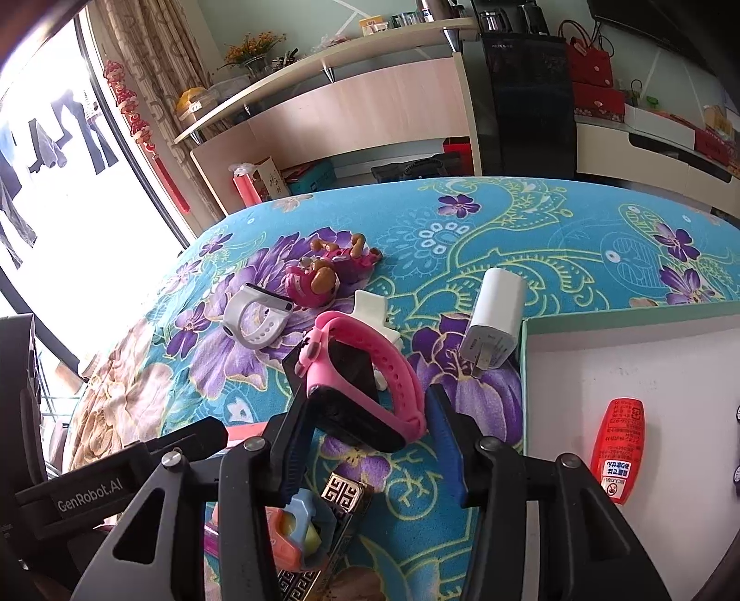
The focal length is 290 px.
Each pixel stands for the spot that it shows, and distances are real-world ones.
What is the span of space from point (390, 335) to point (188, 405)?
181 millimetres

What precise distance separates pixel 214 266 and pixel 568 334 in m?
0.399

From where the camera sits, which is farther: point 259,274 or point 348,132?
point 348,132

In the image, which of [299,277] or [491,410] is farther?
[299,277]

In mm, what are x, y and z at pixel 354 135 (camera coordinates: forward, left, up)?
(1229, 75, 929)

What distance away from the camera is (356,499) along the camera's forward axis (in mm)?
113

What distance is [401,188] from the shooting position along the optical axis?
32.4 cm

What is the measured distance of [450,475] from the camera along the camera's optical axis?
0.071m

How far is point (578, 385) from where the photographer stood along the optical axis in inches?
4.90

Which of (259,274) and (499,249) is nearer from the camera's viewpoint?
(499,249)

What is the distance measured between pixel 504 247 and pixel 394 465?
0.601 ft

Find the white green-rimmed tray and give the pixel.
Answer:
(615,319)

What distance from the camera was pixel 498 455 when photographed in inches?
2.62

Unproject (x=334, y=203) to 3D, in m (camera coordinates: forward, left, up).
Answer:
(0.355, 0.046, 0.154)

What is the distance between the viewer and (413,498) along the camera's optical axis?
0.119 m

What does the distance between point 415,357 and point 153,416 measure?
0.242 m

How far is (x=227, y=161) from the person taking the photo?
1.203m

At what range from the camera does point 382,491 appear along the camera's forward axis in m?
0.127
